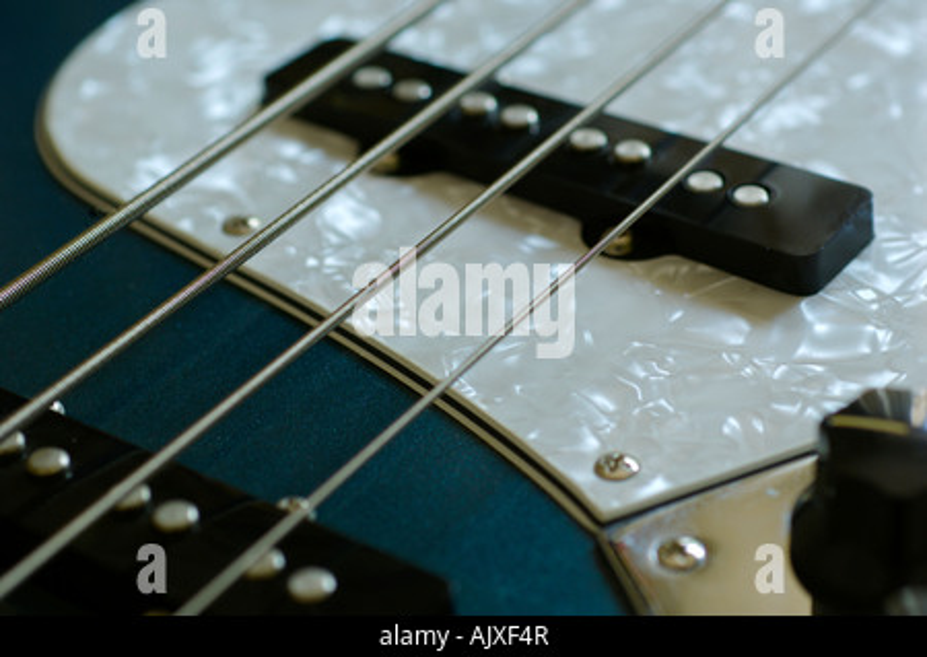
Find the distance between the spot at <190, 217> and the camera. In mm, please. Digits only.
306
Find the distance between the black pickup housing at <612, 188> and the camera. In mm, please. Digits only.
294
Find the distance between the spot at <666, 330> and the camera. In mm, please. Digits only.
276
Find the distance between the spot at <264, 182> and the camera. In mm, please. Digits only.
314
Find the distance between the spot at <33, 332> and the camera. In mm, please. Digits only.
287
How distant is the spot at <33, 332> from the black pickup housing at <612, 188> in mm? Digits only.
84
